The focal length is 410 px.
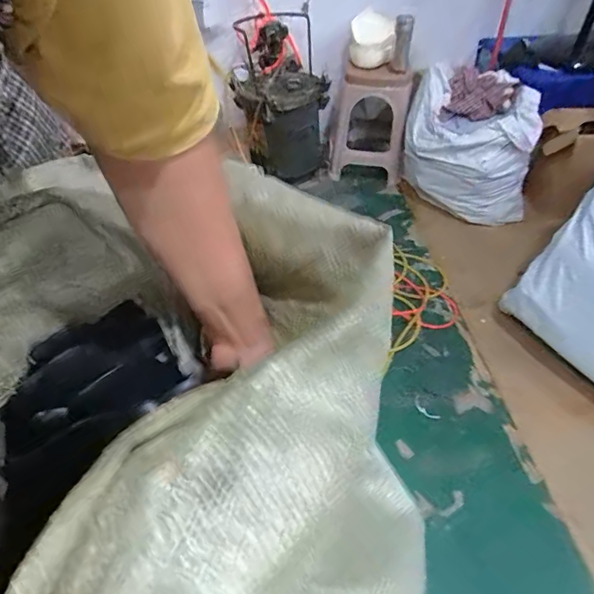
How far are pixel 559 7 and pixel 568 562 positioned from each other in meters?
1.552

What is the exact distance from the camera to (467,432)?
3.601 feet

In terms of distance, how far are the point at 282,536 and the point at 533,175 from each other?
170.5 centimetres

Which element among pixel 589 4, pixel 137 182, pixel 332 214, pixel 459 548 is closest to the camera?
pixel 137 182

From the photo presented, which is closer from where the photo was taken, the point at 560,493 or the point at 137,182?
the point at 137,182

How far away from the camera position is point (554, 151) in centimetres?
141.9

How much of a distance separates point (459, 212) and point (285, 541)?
1.684 metres

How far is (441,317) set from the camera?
1362 millimetres

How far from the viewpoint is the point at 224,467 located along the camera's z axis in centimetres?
20.0

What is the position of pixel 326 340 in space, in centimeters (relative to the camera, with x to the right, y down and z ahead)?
(1.8, 2.7, 25.3)

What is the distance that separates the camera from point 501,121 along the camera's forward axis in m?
1.422

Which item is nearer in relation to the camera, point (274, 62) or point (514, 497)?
point (514, 497)

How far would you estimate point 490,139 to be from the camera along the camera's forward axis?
1464mm

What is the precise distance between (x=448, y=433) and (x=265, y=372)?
3.340 ft

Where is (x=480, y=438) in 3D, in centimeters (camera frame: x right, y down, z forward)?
(48.4, 37.4, 108.2)

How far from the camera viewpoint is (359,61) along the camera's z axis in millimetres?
1600

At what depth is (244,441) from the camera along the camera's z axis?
0.684ft

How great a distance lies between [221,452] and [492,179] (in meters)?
1.609

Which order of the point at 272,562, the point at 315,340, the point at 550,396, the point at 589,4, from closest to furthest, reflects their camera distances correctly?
the point at 272,562
the point at 315,340
the point at 550,396
the point at 589,4

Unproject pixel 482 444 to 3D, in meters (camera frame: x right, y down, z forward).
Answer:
(0.483, 0.385, 1.070)

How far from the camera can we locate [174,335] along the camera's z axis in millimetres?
424

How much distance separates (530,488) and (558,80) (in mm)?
1487
